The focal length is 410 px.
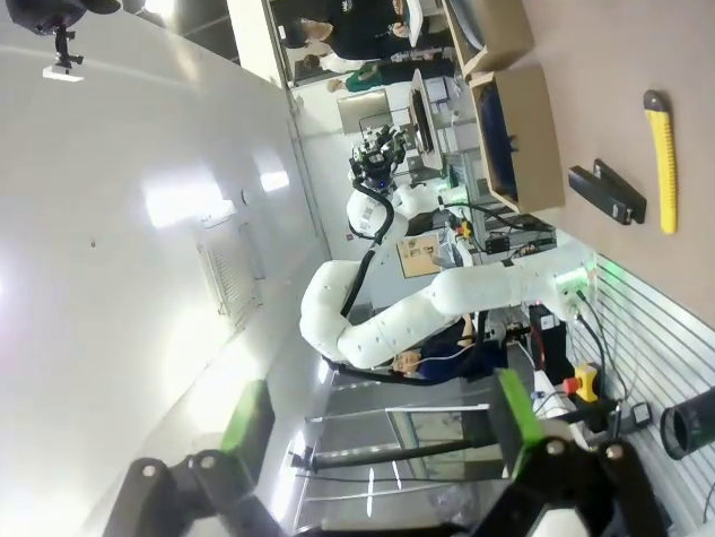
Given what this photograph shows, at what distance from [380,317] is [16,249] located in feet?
5.249

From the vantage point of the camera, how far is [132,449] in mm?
1743

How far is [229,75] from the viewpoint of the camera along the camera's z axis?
3.866 metres

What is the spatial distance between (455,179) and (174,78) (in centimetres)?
235.2

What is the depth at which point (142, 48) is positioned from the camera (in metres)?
2.425

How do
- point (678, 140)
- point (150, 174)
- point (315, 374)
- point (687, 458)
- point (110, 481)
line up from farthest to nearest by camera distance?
point (315, 374) → point (150, 174) → point (110, 481) → point (687, 458) → point (678, 140)

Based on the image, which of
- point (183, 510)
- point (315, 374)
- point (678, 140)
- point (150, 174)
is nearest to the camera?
point (183, 510)

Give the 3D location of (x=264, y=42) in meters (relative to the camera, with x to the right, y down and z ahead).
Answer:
(-1.253, -3.062, 4.820)

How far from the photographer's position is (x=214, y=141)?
3347 millimetres

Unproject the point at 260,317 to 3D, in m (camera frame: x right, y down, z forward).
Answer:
(-0.868, 0.432, 3.537)

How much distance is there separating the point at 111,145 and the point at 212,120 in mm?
1479

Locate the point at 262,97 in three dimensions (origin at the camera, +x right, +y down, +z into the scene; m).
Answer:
(-1.189, -2.142, 4.697)

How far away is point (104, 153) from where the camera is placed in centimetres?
198.4

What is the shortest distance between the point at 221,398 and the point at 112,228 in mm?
1389

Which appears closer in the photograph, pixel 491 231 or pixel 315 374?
pixel 491 231

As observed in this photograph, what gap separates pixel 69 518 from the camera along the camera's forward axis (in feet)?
3.972

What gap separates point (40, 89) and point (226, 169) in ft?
6.682

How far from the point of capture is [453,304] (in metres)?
0.894

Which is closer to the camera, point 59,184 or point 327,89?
point 59,184

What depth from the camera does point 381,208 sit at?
1.150 m

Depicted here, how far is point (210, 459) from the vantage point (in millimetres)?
92

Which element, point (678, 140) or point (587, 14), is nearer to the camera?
point (678, 140)

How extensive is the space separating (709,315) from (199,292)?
2.840 m
